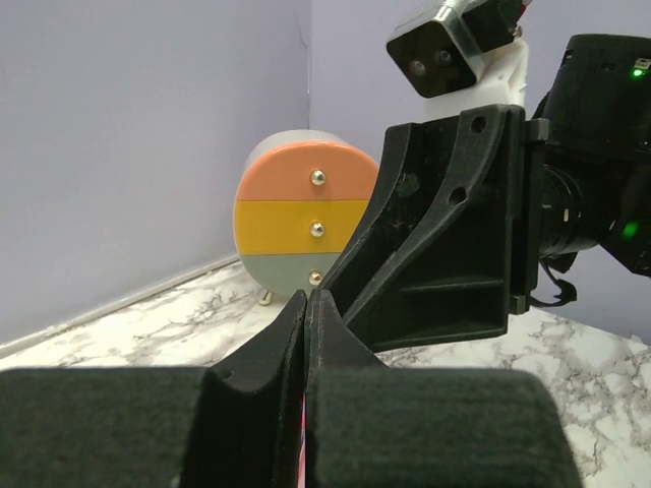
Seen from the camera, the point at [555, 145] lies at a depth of 8.7 inches.
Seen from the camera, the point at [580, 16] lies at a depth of 21.4 inches.
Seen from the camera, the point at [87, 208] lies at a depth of 22.3 inches.
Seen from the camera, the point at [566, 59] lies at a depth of 8.5 inches.
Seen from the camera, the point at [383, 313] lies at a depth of 6.3 inches.
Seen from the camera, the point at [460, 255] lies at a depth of 6.9 inches.
